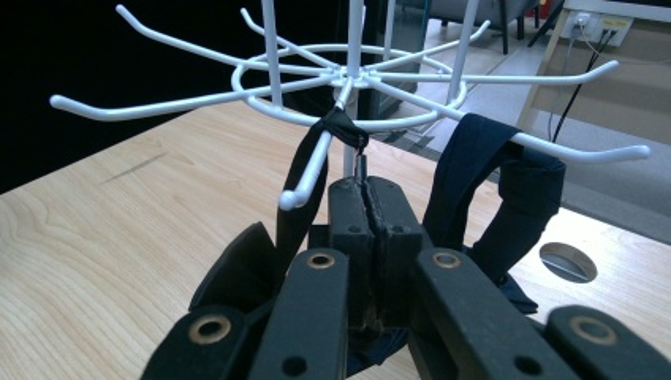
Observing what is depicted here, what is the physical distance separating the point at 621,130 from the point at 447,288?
1.511 m

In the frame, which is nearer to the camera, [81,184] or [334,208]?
[334,208]

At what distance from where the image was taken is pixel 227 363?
5.0 centimetres

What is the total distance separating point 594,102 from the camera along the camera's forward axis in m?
1.182

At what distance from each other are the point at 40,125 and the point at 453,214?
39.54 inches

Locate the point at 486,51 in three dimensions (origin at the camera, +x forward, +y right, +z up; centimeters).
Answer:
(282.8, 125.6, 114.2)

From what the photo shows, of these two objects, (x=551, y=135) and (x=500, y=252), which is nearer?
(x=500, y=252)

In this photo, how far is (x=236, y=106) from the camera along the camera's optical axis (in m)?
0.571

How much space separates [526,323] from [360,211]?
1.80 inches

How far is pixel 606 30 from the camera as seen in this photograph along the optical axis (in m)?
1.051

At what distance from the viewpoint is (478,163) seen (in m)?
0.106

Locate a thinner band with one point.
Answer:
(298, 222)

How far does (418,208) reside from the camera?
0.385 metres

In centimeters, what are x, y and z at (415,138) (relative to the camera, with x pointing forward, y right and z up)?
(176.8, 41.4, 26.2)

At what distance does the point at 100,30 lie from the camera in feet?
2.702

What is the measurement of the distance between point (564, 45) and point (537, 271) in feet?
3.744

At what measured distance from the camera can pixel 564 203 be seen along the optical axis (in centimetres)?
139.1

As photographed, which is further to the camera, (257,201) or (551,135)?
(551,135)
